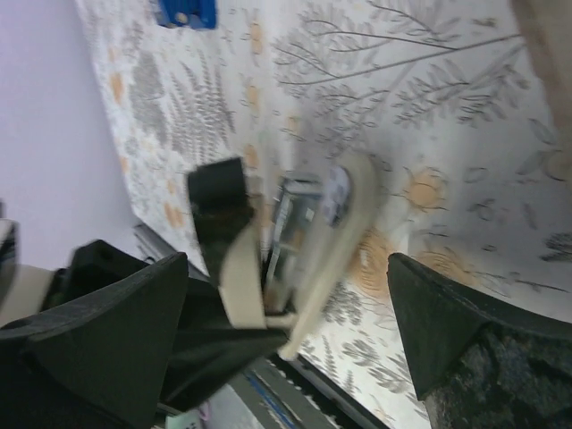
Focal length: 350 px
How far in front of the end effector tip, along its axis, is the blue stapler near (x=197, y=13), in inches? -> 6.6 in
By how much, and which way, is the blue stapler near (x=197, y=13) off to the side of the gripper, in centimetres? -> 6.0 cm left
